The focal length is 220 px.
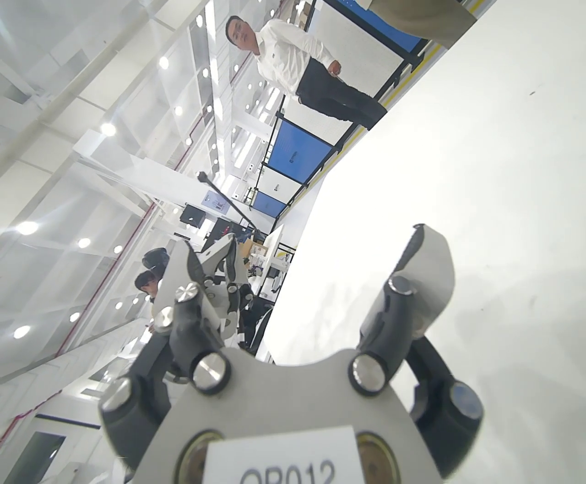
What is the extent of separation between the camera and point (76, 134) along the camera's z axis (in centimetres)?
260.5

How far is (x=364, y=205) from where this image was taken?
374mm

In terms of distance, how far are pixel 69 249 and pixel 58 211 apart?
793 millimetres

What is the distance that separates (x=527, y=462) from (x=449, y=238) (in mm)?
146

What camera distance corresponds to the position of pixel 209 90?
4554 millimetres

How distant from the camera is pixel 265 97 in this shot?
17.007 ft

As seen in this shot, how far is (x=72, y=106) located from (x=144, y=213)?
2.477 metres

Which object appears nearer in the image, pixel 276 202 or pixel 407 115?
pixel 407 115

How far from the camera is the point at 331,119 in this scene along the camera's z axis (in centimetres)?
280.4

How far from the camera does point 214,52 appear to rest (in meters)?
3.937

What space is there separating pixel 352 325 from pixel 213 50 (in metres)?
5.416

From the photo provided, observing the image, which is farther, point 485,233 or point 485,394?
point 485,233

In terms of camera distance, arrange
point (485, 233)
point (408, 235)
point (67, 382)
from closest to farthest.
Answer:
point (485, 233) < point (408, 235) < point (67, 382)

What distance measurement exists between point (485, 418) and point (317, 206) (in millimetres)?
573

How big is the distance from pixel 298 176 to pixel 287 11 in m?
4.260

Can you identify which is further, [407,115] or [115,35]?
[115,35]

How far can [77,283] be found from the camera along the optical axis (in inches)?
155.35

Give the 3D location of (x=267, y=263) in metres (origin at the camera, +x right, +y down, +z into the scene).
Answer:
(-0.220, 0.256, 1.586)

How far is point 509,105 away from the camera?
7.59 inches

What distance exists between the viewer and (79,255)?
3.770 metres

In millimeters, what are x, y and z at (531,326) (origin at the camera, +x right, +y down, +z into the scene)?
(135, 56, 118)

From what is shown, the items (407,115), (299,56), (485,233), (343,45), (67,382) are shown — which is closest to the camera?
(485,233)

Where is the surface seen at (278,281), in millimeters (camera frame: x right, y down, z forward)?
(-259, 745, 3029)
